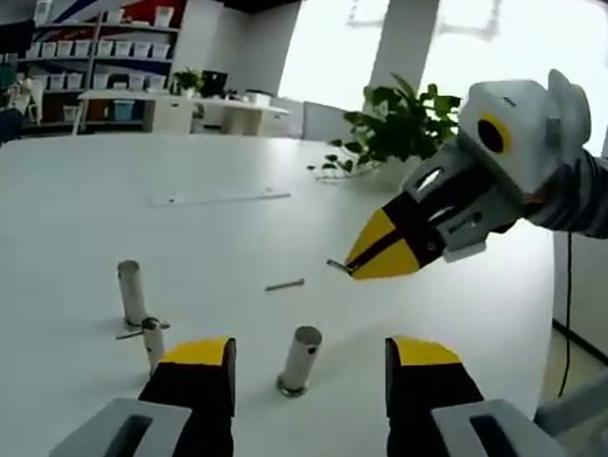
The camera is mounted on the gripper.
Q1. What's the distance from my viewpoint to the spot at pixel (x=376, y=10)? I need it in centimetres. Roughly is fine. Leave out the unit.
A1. 274

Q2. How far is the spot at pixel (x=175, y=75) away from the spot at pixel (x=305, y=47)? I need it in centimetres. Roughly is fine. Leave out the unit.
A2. 205

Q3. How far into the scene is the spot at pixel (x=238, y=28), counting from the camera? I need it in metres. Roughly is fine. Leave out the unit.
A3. 4.71

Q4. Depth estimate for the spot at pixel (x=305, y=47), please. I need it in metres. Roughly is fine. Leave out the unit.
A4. 3.78

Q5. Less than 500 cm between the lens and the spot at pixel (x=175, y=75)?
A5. Yes.

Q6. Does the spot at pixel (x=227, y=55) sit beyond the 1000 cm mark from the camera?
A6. No.

